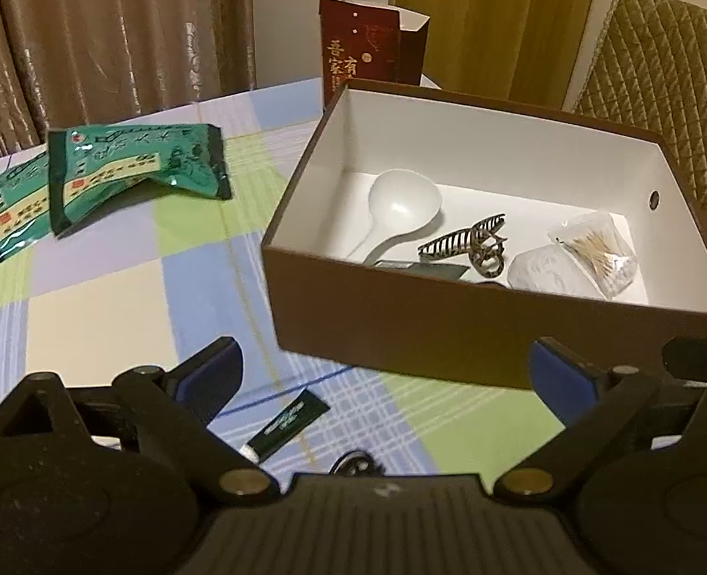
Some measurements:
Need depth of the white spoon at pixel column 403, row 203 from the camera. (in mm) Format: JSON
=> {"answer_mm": 454}
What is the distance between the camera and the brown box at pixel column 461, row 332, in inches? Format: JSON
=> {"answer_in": 11.9}
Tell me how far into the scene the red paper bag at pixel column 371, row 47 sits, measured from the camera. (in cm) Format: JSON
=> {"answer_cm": 47.3}
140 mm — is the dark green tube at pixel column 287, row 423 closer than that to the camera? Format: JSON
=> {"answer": false}
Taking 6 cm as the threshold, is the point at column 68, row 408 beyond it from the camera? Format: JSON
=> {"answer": true}
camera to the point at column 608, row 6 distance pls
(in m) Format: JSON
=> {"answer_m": 0.685}
